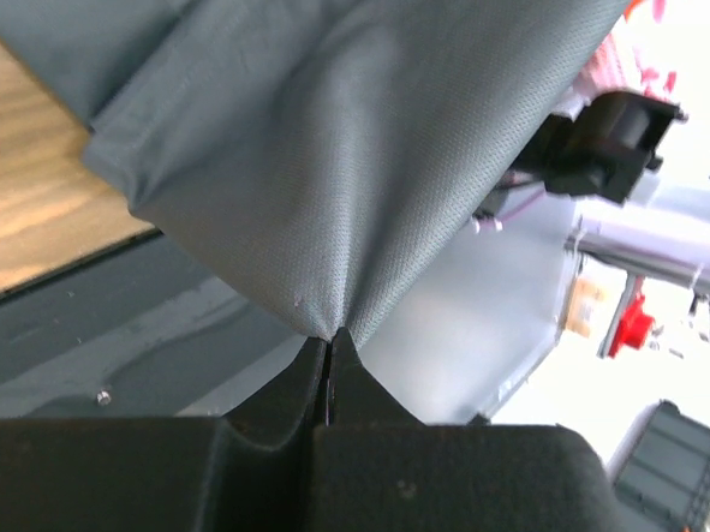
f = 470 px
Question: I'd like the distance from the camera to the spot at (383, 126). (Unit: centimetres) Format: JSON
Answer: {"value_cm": 17.6}

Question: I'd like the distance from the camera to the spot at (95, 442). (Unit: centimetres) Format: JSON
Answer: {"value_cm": 3.2}

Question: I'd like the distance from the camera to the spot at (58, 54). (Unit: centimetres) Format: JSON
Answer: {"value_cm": 19.9}

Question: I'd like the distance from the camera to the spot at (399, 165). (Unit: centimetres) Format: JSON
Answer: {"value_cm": 16.5}

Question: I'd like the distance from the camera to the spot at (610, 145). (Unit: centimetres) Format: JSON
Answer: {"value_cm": 37.5}

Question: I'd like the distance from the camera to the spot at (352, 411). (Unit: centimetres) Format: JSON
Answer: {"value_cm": 8.1}

